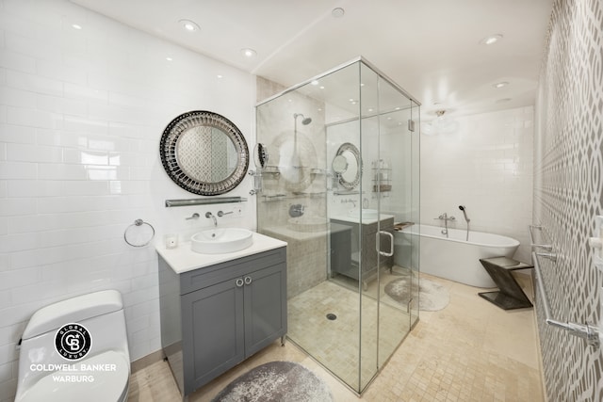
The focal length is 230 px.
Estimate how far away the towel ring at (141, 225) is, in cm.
174.8
